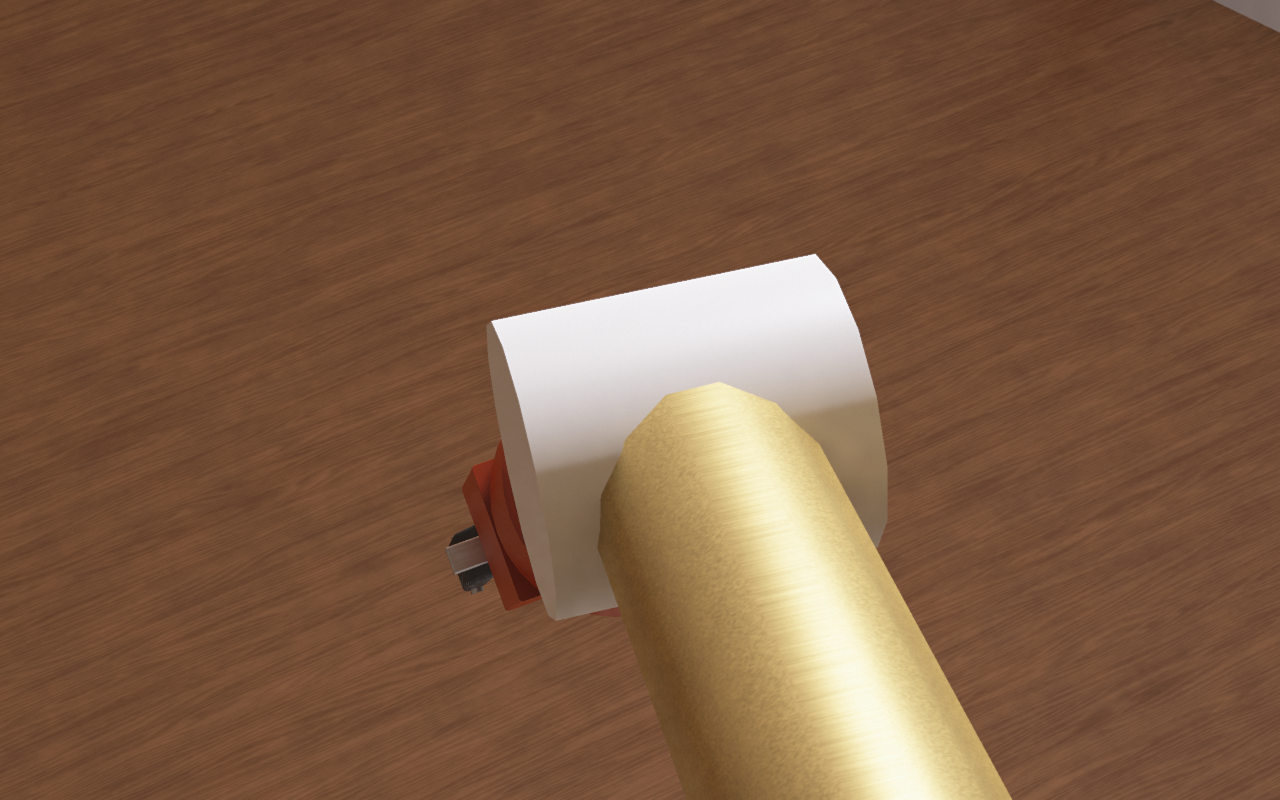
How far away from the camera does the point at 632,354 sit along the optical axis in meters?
0.464

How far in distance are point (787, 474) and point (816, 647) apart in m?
0.058

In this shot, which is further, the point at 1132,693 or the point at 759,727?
the point at 1132,693

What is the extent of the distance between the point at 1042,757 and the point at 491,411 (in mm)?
664

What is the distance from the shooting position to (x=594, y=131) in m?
2.495

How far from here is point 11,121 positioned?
2525mm

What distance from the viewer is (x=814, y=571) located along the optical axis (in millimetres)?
404

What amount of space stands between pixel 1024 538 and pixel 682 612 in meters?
1.747

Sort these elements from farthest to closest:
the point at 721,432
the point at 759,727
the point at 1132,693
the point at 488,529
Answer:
the point at 1132,693 > the point at 488,529 > the point at 721,432 > the point at 759,727

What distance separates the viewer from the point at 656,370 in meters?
0.461

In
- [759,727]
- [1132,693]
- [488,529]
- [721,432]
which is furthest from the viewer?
[1132,693]

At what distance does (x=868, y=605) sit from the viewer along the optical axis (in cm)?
39.9

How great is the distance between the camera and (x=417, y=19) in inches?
103.41

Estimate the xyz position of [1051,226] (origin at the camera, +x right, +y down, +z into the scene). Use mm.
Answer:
(454, -192, 2384)

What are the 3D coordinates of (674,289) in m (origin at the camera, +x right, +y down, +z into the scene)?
(0.008, -0.025, 0.483)

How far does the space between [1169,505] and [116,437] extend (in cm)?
106.7

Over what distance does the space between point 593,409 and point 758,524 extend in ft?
0.185

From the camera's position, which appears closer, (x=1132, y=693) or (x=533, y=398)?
(x=533, y=398)

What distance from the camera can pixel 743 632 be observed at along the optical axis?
1.293ft

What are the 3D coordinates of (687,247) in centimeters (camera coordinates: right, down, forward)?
(5.2, -16.8, 237.4)

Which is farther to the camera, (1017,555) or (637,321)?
(1017,555)

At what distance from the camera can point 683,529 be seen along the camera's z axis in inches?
16.72

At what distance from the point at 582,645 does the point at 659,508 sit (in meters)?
1.626
